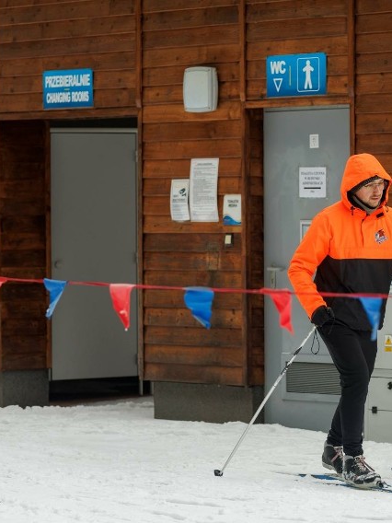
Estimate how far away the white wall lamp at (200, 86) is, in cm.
1665.5
